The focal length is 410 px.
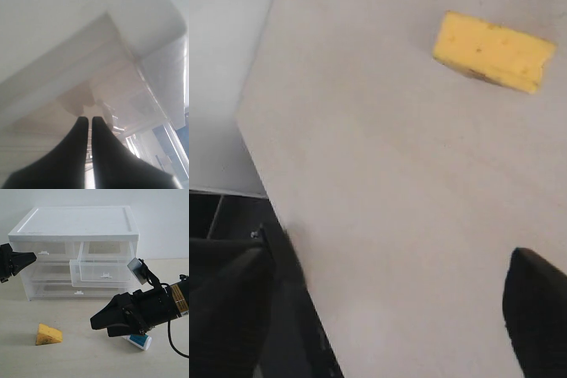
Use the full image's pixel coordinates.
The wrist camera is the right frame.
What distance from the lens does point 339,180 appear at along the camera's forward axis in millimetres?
469

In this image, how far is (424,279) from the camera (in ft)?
1.052

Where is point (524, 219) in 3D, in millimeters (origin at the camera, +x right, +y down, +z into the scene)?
(91, 19, 259)

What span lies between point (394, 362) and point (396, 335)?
0.062ft

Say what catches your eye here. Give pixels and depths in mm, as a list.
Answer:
- yellow sponge (494, 51): 260 mm

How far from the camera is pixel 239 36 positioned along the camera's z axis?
28.01 inches

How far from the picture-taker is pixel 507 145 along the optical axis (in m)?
0.280

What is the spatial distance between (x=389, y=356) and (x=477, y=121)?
197mm

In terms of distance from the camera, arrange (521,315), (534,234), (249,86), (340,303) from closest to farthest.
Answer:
1. (521,315)
2. (534,234)
3. (340,303)
4. (249,86)

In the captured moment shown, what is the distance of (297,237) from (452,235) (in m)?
0.274

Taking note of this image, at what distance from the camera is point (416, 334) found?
1.038ft

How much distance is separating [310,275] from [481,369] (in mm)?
257

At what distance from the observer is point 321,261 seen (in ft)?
1.524

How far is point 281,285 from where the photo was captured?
0.485 metres

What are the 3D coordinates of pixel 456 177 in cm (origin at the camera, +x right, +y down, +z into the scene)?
(6.0, -0.9, 31.3)

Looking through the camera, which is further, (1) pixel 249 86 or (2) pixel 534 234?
(1) pixel 249 86

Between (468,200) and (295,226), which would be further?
(295,226)

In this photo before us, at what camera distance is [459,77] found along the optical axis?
33.4cm
